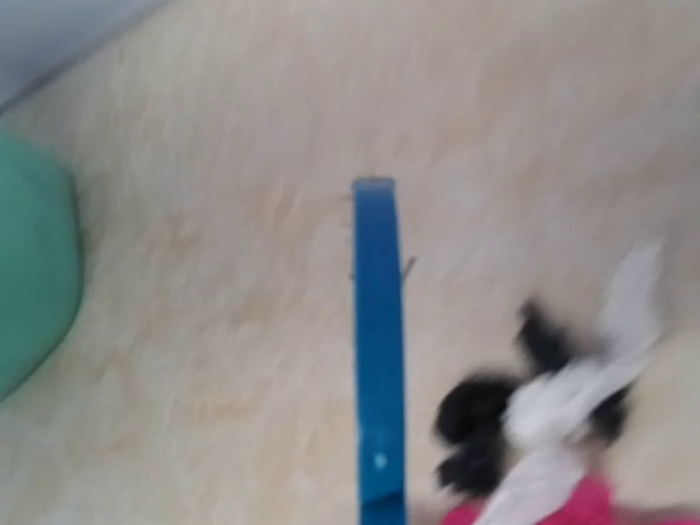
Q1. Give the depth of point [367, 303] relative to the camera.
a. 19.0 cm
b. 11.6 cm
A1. b

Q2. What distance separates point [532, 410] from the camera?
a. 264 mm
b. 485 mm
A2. a

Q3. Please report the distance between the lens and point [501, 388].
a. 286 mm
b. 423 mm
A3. a

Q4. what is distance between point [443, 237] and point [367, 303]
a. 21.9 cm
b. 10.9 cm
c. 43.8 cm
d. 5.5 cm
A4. a

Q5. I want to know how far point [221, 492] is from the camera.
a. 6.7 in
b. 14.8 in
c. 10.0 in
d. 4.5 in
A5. b

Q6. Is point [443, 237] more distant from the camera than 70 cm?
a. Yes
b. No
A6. b

